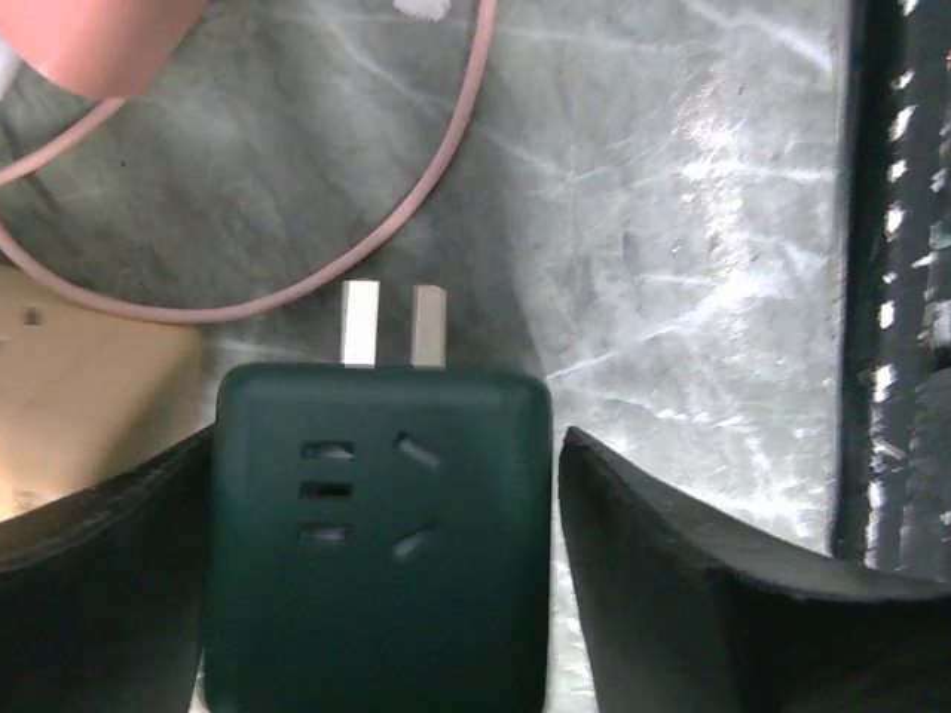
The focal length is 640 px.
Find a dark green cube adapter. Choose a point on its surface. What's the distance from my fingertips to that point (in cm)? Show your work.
Where the fingertips would meet: pixel (399, 436), depth ~ 14.9 cm
Dark green cube adapter: pixel (378, 602), depth ~ 10.5 cm
Ahead = object depth - fingertip depth = 10.5 - 14.9 = -4.4 cm
Right of the fingertips ~ -0.2 cm
Down from the fingertips ~ 2.2 cm
Distance = sqrt(ahead**2 + right**2 + down**2) = sqrt((-4.4)**2 + (-0.2)**2 + 2.2**2) = 4.9 cm
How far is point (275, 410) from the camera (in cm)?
10.4
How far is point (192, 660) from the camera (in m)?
0.116
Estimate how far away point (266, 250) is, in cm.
14.2
